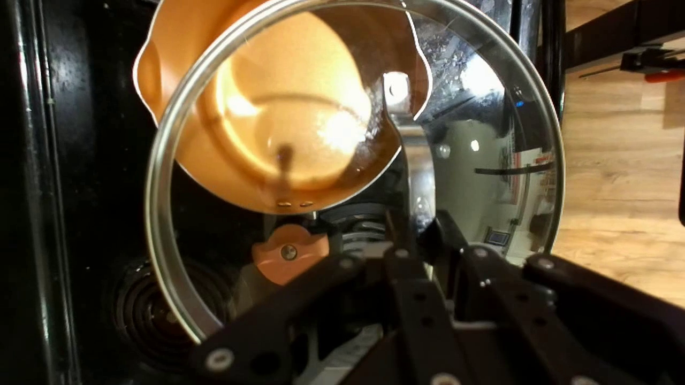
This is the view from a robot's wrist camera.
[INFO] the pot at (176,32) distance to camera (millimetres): 352
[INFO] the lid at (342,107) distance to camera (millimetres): 446
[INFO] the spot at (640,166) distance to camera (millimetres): 1341
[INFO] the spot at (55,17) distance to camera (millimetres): 447
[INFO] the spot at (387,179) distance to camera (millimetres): 453
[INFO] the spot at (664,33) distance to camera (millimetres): 591
